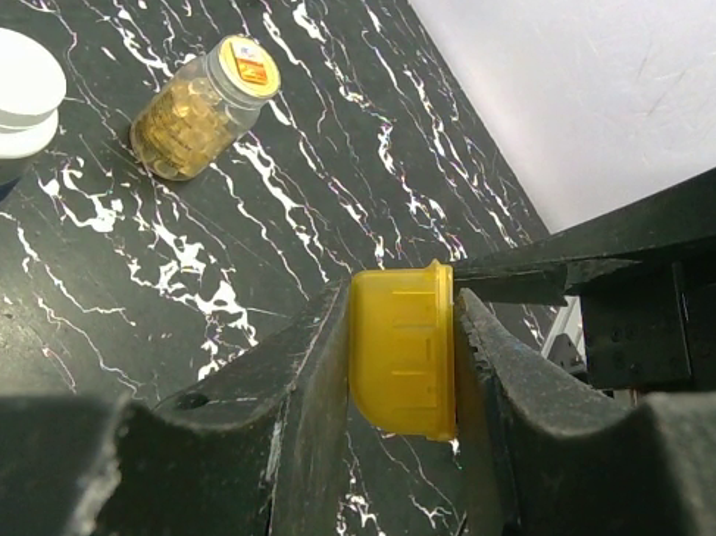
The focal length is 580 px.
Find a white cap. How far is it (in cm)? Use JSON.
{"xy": [5, 80], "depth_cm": 21.7}
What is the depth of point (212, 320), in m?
0.342
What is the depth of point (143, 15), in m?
0.397
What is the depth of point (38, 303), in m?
0.275
